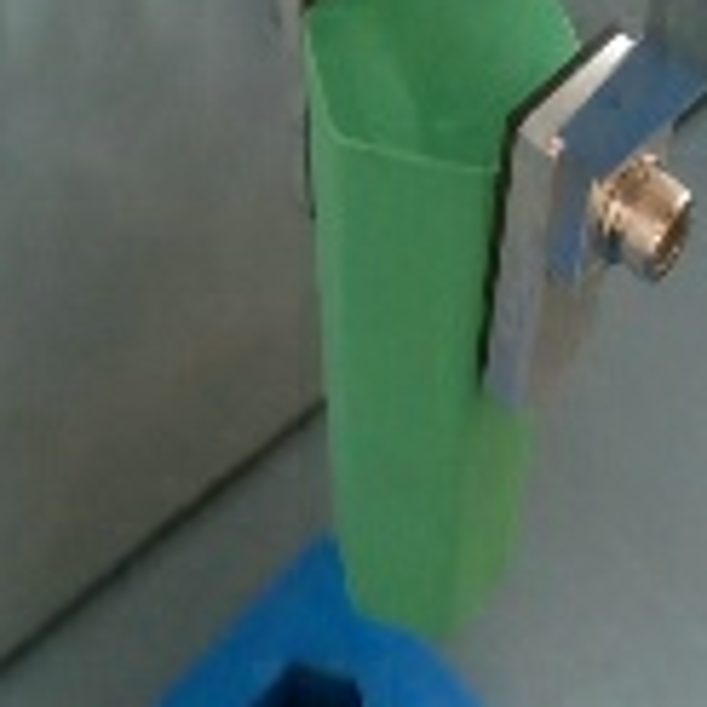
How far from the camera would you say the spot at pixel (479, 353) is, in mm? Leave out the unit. 137
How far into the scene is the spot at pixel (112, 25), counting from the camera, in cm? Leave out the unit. 37.3
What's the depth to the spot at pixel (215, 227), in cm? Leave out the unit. 39.5
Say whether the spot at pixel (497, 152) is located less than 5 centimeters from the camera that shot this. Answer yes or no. no
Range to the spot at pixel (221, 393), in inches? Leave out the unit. 15.6
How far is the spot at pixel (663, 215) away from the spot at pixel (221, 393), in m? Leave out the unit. 0.307
